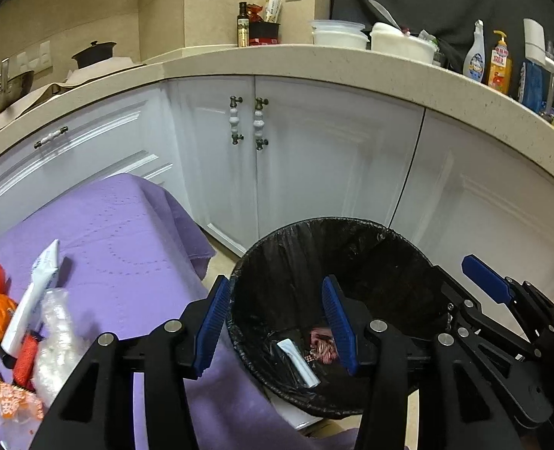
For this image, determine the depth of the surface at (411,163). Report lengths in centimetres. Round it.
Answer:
approximately 32 centimetres
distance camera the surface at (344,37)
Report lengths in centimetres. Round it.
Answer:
approximately 51 centimetres
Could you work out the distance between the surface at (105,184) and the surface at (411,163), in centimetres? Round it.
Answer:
approximately 48 centimetres
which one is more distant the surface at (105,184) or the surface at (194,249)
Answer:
the surface at (194,249)
